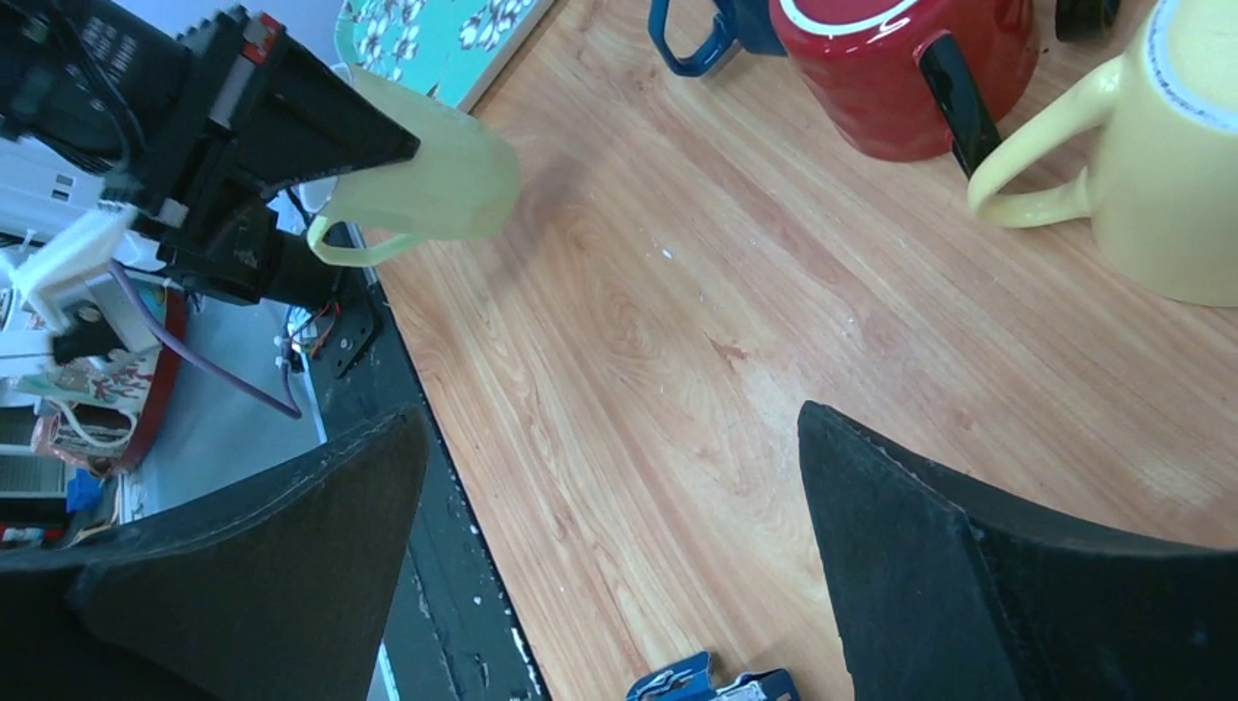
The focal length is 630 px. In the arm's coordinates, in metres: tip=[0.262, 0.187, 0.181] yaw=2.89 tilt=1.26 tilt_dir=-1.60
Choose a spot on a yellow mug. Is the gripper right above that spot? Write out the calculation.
Yellow mug: at (1154, 189)
Going straight down, the gripper lands at: (822, 479)
Error right in the image ~ 0.124 m
Error up in the image ~ 0.062 m
Image right, in the arm's axes = (cos(yaw), sin(yaw)) = (cos(2.89), sin(2.89)) = (-0.969, 0.249)
Image up, in the arm's axes = (-sin(yaw), cos(yaw)) = (-0.249, -0.969)
Move = error right * image right + error up * image up = 0.124 * (-0.969, 0.249) + 0.062 * (-0.249, -0.969) = (-0.136, -0.029) m
Goal = tip + move = (0.262, 0.187) + (-0.136, -0.029) = (0.126, 0.158) m
Distance to move = sqrt((-0.136)**2 + (-0.029)**2) = 0.139 m
Lined up (within 0.02 m)? 0.139 >= 0.02, so no
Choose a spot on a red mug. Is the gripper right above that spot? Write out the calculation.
Red mug: at (917, 66)
Going straight down, the gripper lands at: (822, 479)
Error right in the image ~ 0.074 m
Error up in the image ~ 0.134 m
Image right, in the arm's axes = (cos(yaw), sin(yaw)) = (cos(2.89), sin(2.89)) = (-0.969, 0.249)
Image up, in the arm's axes = (-sin(yaw), cos(yaw)) = (-0.249, -0.969)
Move = error right * image right + error up * image up = 0.074 * (-0.969, 0.249) + 0.134 * (-0.249, -0.969) = (-0.105, -0.111) m
Goal = tip + move = (0.262, 0.187) + (-0.105, -0.111) = (0.157, 0.076) m
Distance to move = sqrt((-0.105)**2 + (-0.111)**2) = 0.153 m
Lined up (within 0.02 m)? 0.153 >= 0.02, so no
